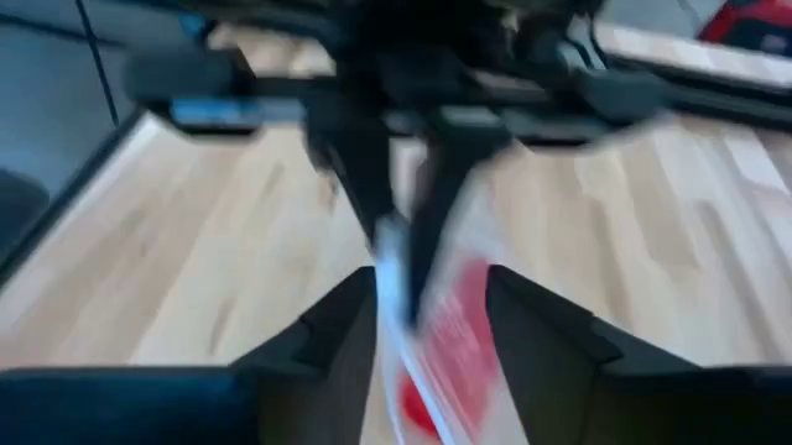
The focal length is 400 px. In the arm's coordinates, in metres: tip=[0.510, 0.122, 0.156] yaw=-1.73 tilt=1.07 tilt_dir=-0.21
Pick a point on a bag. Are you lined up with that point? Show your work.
Bag: at (395, 278)
Going straight down, the gripper lands at: (384, 431)
Error right in the picture ≈ -0.008 m (as if seen from straight overhead; perspective puts the point's pixel right of the landing spot)
Error up in the picture ≈ 0.021 m
Picture right, in the arm's axes = (cos(yaw), sin(yaw)) = (cos(-1.73), sin(-1.73)) = (-0.159, -0.987)
Picture up, in the arm's axes = (-sin(yaw), cos(yaw)) = (0.987, -0.159)
Move = error right × picture right + error up × picture up = -0.008 × (-0.159, -0.987) + 0.021 × (0.987, -0.159) = (0.022, 0.005) m
Target = tip + move = (0.510, 0.122) + (0.022, 0.005) = (0.532, 0.127) m
Distance to move = √(0.022² + 0.005²) = 0.023 m
Lined up (within 0.02 m)? 0.023 ≥ 0.02, so no
